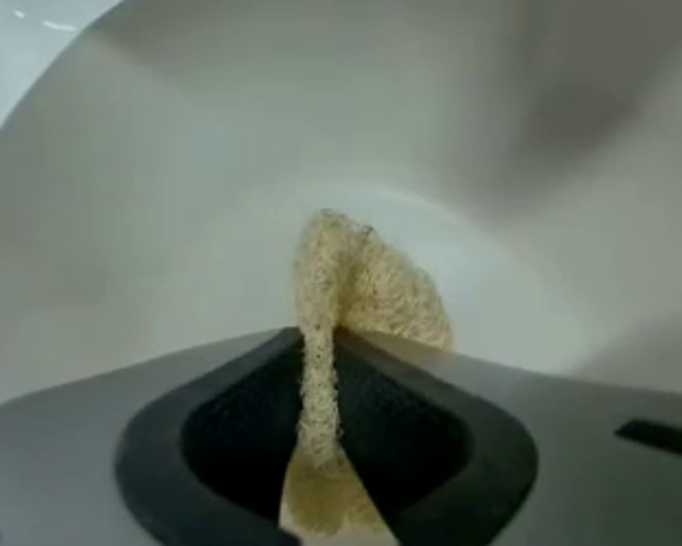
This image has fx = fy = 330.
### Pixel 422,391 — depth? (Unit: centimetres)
8 cm

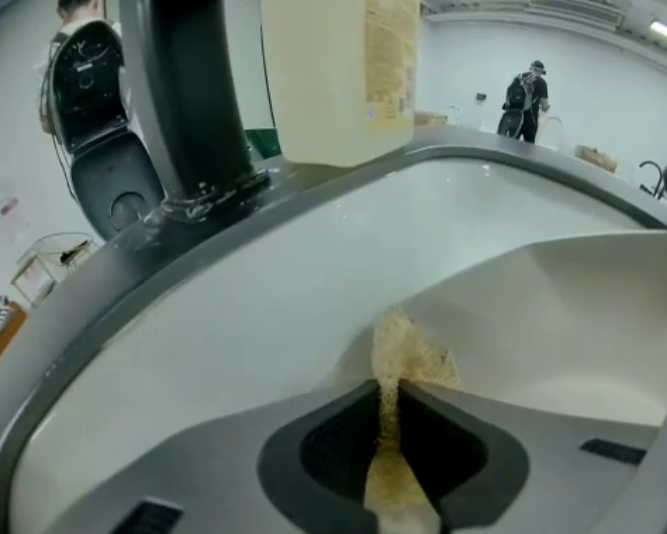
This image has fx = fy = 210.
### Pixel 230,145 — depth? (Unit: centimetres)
10 cm

